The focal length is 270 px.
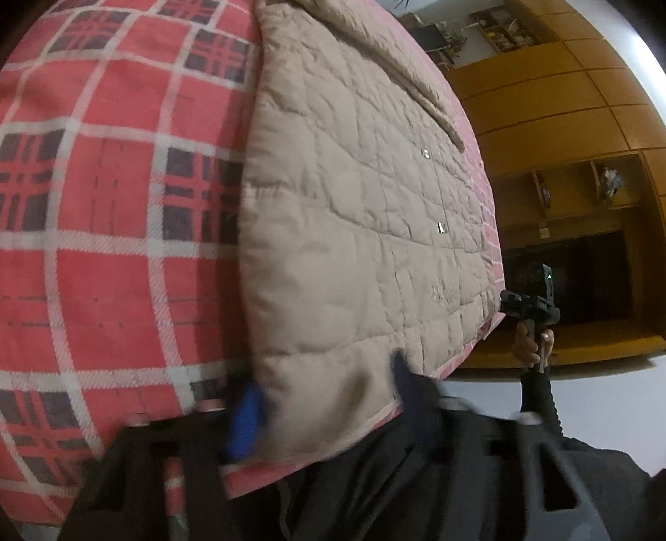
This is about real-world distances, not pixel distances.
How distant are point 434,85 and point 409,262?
0.34 m

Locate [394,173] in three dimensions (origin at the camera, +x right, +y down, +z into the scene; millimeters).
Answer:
(50, -79, 200)

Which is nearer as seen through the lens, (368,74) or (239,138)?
(239,138)

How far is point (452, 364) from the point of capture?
25.9cm

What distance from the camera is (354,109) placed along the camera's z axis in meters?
0.17

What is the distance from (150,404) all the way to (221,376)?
3.5 centimetres

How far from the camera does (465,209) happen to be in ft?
1.16

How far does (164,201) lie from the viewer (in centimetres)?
9.0

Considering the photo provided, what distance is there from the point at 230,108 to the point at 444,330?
9.49 inches

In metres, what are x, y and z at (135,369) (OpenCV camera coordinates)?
(-0.075, 0.036, 0.073)

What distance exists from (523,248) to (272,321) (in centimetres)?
262.7

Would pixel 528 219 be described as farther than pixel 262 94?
Yes

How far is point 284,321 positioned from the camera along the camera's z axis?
102 mm

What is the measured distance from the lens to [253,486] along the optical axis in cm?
9.7

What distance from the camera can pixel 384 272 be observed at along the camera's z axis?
16.7 cm

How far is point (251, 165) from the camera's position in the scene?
108 mm

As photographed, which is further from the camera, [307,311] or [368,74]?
[368,74]
